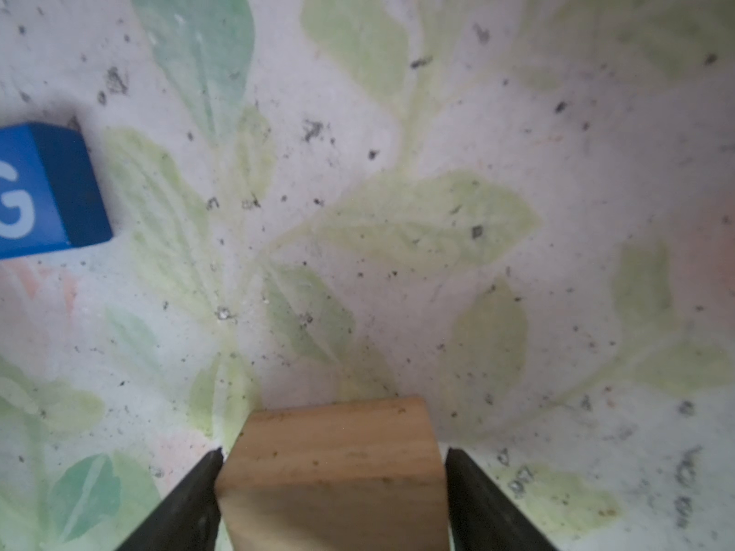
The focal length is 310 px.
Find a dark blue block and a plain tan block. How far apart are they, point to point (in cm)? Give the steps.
Dark blue block: at (17, 173), depth ≈ 7.7 cm
Plain tan block: at (332, 475), depth ≈ 7.9 cm
Gap across the image ≈ 10.7 cm
Depth gap = 7.9 - 7.7 = 0.2 cm
Total distance = sqrt(gap across the image^2 + depth gap^2) = sqrt(10.7^2 + 0.2^2) = 10.7 cm
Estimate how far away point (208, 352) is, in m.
0.104
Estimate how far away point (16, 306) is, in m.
0.105
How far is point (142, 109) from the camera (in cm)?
8.5
